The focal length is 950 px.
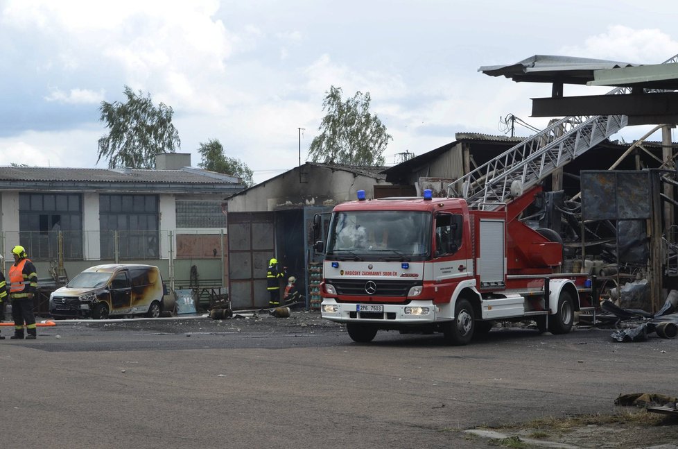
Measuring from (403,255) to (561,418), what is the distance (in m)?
7.91

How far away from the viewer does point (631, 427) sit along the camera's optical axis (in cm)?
855

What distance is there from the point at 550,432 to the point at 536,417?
822mm

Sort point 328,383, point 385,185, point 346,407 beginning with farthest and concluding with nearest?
1. point 385,185
2. point 328,383
3. point 346,407

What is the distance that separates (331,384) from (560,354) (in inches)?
227

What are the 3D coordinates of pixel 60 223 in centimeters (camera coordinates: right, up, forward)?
(-1193, 6, 4069)

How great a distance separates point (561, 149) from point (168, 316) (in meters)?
13.3

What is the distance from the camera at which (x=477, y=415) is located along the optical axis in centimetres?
934

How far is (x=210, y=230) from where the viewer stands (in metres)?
43.2

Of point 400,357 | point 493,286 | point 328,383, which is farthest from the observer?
point 493,286

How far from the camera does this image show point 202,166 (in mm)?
77938

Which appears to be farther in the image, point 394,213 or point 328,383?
point 394,213

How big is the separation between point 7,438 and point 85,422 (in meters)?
0.88

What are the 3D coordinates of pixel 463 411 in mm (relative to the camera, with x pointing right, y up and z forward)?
(1252, -1883, 9555)

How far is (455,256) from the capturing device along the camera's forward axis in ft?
56.9

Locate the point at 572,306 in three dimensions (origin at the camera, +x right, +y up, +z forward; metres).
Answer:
(5.12, -1.79, 20.77)

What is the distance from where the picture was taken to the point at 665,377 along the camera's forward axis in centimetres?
1263

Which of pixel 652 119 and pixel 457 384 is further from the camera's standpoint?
pixel 457 384

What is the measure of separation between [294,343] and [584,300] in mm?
7039

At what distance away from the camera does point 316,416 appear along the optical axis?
9.16 metres

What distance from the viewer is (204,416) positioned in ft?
29.9

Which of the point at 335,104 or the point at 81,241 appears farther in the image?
the point at 335,104

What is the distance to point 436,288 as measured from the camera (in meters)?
16.8
